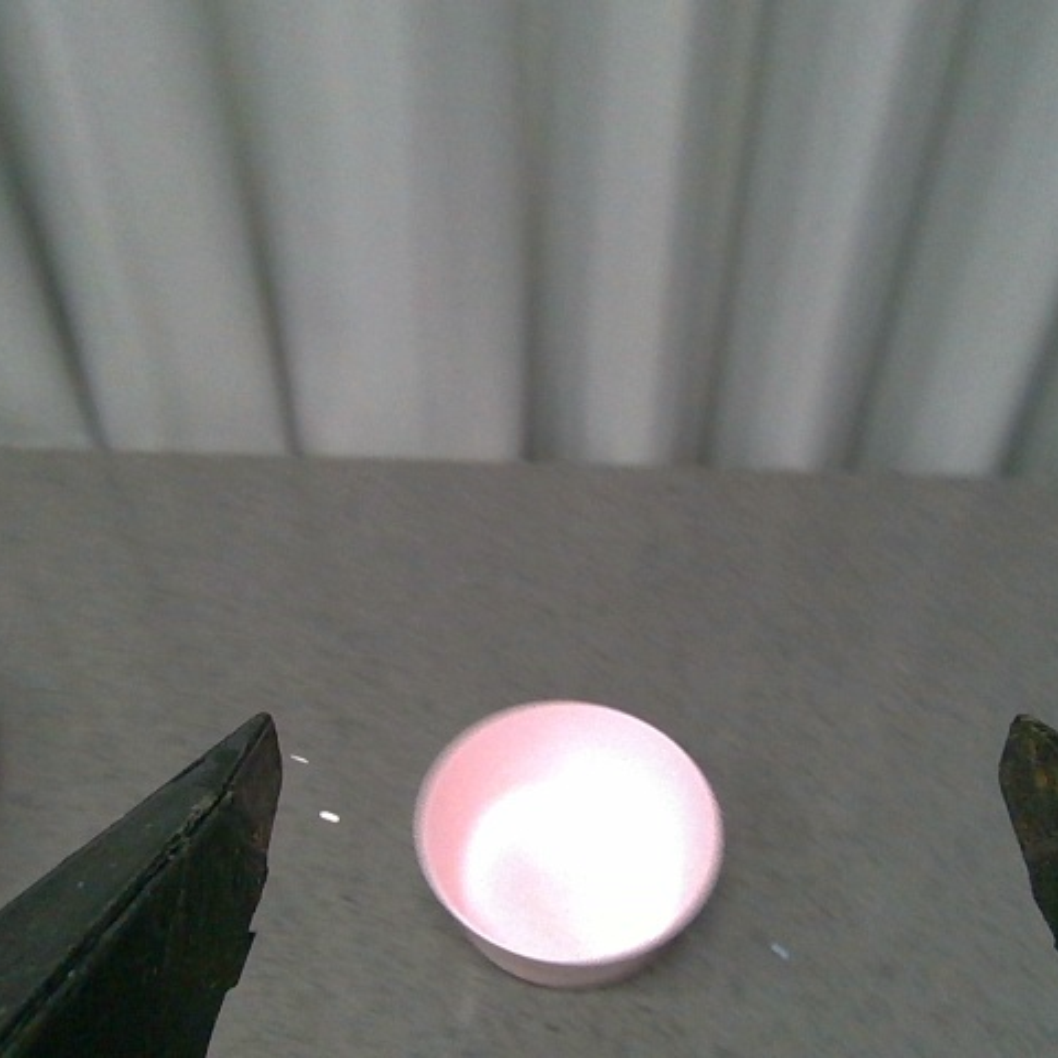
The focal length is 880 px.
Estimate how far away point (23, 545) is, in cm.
56.4
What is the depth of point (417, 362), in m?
0.62
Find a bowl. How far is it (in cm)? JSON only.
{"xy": [567, 825], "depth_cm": 40.9}
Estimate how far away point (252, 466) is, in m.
0.65
